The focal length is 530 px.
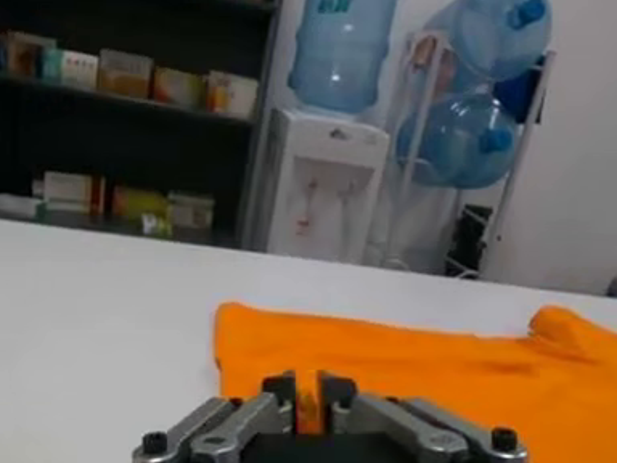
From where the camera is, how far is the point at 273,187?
4.969 ft

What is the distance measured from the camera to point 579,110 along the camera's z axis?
1979mm

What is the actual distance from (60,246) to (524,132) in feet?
4.663

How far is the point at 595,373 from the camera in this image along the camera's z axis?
47.7 cm

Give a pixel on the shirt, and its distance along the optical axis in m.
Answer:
[540,393], 0.427 m

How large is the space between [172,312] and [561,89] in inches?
74.65

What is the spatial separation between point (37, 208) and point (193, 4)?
73.7cm

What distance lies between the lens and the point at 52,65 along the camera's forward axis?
1509 mm

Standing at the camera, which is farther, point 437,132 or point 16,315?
point 437,132

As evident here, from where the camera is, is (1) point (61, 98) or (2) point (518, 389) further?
(1) point (61, 98)

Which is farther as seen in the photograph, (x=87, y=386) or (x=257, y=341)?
(x=257, y=341)

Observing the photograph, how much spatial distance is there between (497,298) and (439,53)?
1.038 m

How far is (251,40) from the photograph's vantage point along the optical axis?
168.2 cm

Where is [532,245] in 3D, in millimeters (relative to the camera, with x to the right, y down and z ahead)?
(876, 57, 2118)

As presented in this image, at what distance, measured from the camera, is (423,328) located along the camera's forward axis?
0.504m

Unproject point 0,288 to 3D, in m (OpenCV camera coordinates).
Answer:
(-0.247, 0.046, 0.409)

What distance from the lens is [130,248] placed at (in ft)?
1.763

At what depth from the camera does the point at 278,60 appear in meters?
1.712
